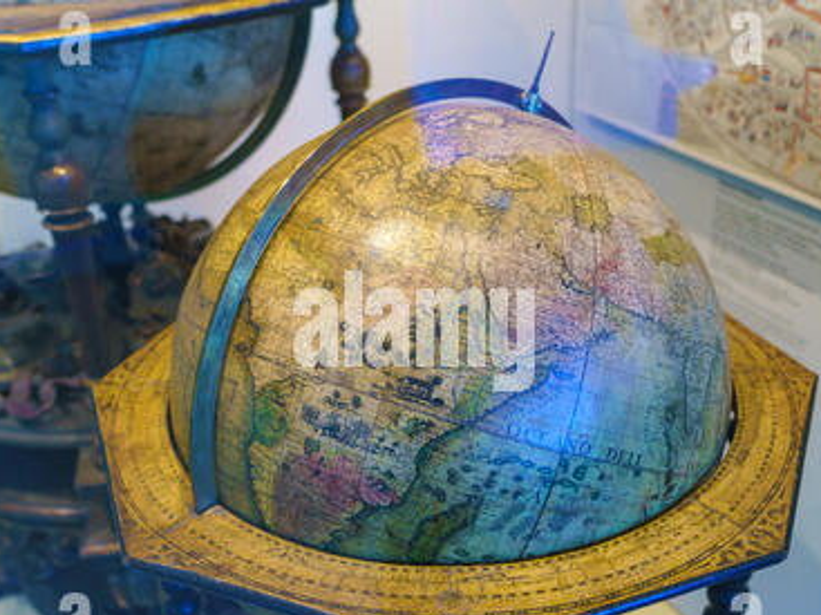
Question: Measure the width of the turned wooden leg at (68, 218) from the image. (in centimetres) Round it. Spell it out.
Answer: Four centimetres.

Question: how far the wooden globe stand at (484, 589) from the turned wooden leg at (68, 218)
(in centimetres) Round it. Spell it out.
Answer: Fifty-seven centimetres.

